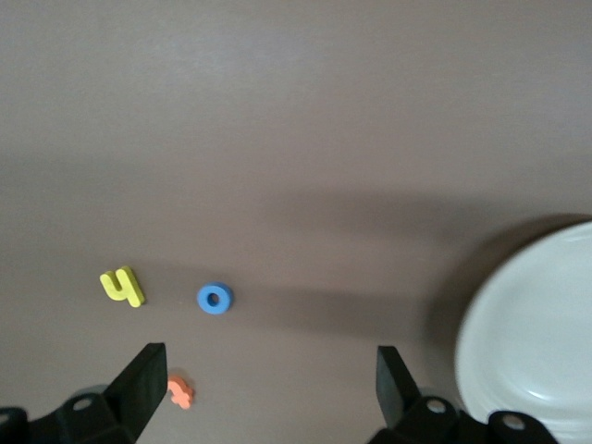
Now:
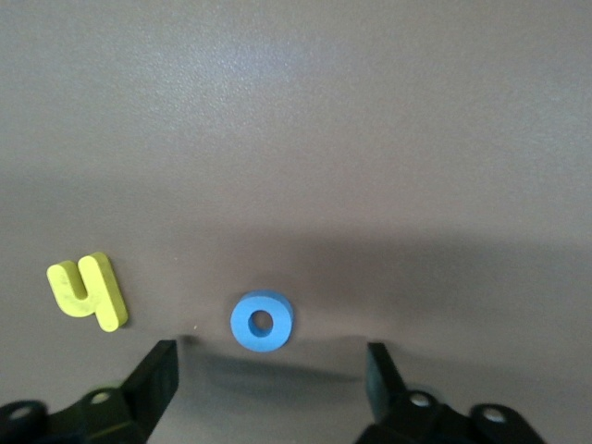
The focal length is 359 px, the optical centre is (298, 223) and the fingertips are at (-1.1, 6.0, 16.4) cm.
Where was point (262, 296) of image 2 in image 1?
[212, 286]
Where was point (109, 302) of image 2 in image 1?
[134, 292]
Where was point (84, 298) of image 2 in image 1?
[120, 290]
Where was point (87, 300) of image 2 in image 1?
[122, 291]
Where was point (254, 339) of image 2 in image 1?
[211, 308]
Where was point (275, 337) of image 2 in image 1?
[222, 306]
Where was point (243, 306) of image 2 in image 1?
[203, 291]
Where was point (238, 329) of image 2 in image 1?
[202, 304]
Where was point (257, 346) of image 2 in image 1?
[213, 311]
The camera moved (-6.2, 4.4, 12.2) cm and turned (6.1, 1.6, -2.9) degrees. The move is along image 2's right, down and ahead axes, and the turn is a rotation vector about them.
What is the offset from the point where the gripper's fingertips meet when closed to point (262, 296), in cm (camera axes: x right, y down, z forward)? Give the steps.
Match in image 1: (212, 286)
Lens distortion: small
Without the rotation = (212, 286) rotated by (-6.1, -1.6, 2.9) degrees = (195, 322)
Disparity in x = 195 - 262 = -67 px
Pixels from centre = 195 - 298 = -103 px
Depth = (focal length × move right - pixels from centre × move ahead) / disparity = (359 × (-6.2) - (-103) × 12.2) / (-67) = (-2225.8 - (-1256.6)) / (-67) = -969.2 / (-67) = 14.5 cm
Right of the camera = (x - centre x) × depth / focal length = (262 - 298) × 14.5 / 359 = -1.5 cm
Down from the camera = (y - centre y) × depth / focal length = (296 - 223) × 14.5 / 359 = 2.9 cm
From the fingertips = (right, down, depth) - fingertips = (-1.5, 2.9, 14.5) - (-1.1, 6.0, 16.4) = (-0.4, -3.1, -1.9) cm
Is that point where the fingertips would close? no
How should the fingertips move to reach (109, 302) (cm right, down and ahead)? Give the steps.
Match in image 1: (134, 292)
Lens distortion: small
Without the rotation = (134, 292) rotated by (-6.1, -1.6, 2.9) degrees = (113, 325)
Disparity in y = 325 - 302 = 23 px
Pixels from centre = 325 - 223 = 102 px
Depth = (focal length × move down - pixels from centre × move ahead) / disparity = (359 × 4.4 - 102 × 12.2) / 23 = (1579.6 - 1244.4) / 23 = 335.2 / 23 = 14.6 cm
Right of the camera = (x - centre x) × depth / focal length = (109 - 298) × 14.6 / 359 = -7.7 cm
Down from the camera = (y - centre y) × depth / focal length = (302 - 223) × 14.6 / 359 = 3.2 cm
From the fingertips = (right, down, depth) - fingertips = (-7.7, 3.2, 14.6) - (-1.1, 6.0, 16.4) = (-6.6, -2.8, -1.8) cm
Is that point where the fingertips would close? no
